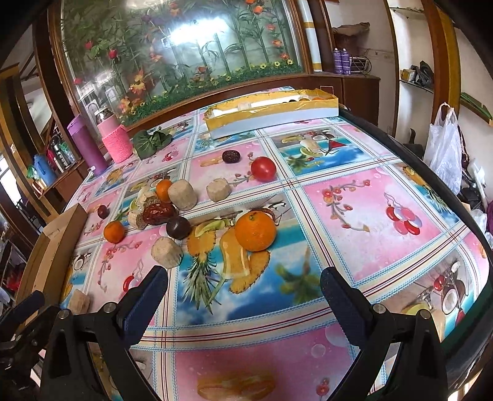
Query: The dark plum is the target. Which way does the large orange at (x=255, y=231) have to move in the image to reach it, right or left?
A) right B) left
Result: B)
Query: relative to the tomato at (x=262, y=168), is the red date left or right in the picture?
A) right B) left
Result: B)
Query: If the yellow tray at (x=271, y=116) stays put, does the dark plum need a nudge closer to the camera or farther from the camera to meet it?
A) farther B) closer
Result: A)
